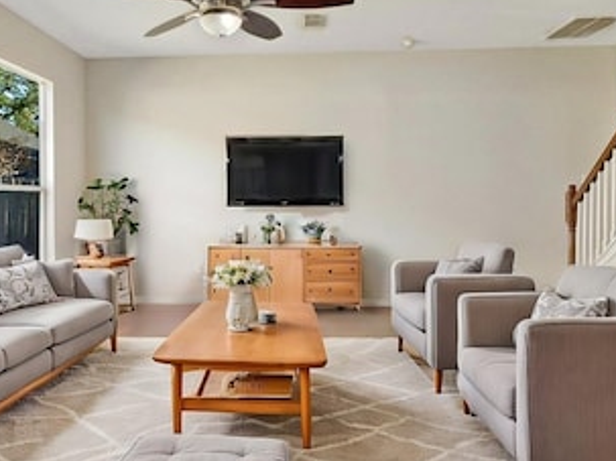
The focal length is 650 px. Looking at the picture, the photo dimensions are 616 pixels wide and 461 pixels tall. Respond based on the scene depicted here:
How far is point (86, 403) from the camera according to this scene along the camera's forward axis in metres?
3.81

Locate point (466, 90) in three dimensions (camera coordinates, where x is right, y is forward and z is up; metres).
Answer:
(1.73, 7.37, 1.56)

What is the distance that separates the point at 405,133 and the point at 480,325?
4.11 metres

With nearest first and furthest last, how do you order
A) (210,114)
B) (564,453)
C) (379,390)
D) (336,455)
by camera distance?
(564,453) < (336,455) < (379,390) < (210,114)

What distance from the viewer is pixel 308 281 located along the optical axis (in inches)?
274

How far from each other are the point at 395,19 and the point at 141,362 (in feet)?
12.3

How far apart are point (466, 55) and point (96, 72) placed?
421 cm

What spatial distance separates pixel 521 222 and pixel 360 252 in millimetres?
1839

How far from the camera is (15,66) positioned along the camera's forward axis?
5.62 metres

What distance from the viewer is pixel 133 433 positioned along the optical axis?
336cm

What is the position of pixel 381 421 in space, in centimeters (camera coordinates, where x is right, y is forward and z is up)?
(38, 363, -103)

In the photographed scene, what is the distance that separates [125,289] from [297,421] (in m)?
3.98

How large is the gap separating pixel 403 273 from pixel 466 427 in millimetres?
1884

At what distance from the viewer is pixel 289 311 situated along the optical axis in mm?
4480

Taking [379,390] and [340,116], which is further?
[340,116]

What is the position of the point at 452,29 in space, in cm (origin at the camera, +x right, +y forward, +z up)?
(139, 646, 197)

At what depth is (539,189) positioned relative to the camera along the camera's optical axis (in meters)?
7.43

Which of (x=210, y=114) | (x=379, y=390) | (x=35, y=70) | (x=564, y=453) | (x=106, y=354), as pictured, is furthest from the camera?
(x=210, y=114)

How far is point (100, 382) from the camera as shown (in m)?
4.24

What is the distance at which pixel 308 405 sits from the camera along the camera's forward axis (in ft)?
10.5

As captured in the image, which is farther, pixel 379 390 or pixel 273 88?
pixel 273 88

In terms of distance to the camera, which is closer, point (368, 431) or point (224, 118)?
point (368, 431)

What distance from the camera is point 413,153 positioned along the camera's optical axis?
741cm
